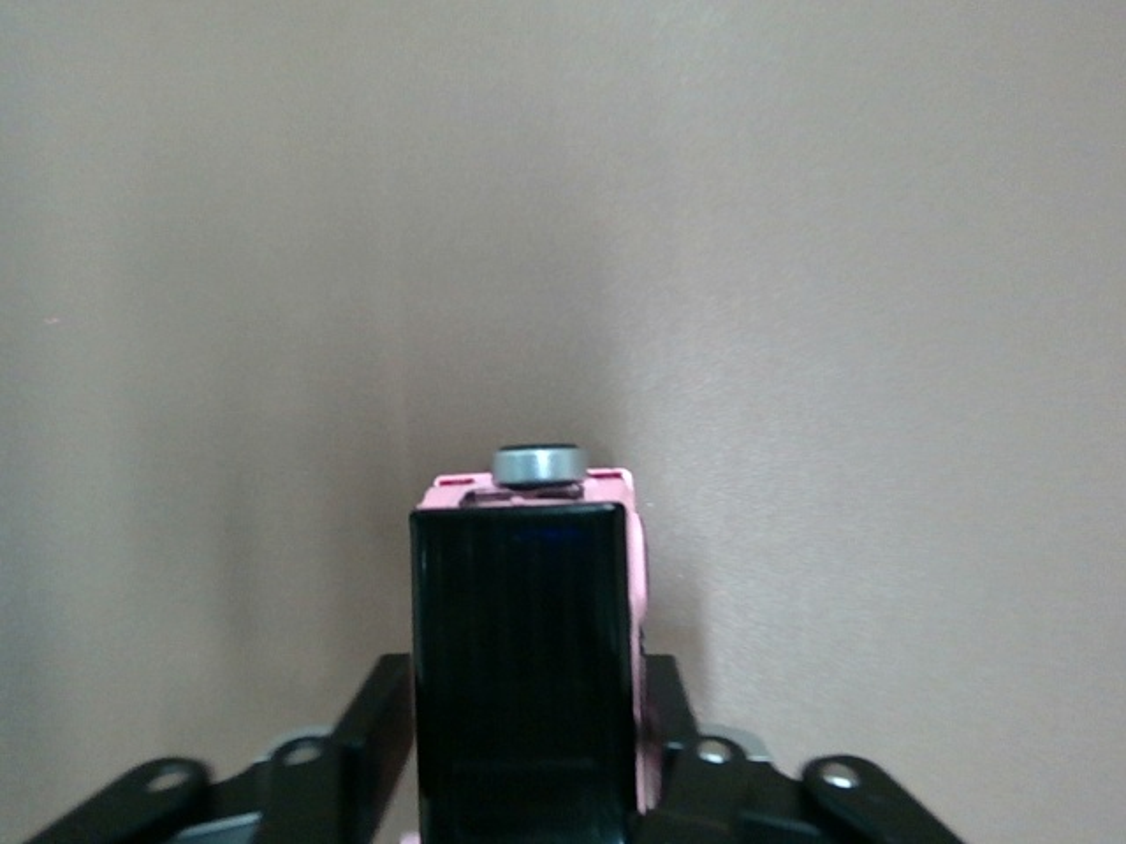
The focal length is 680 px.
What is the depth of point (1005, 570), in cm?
17.1
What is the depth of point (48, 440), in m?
0.179
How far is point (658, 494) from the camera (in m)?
0.175
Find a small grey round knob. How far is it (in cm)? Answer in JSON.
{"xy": [525, 466], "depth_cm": 14.0}
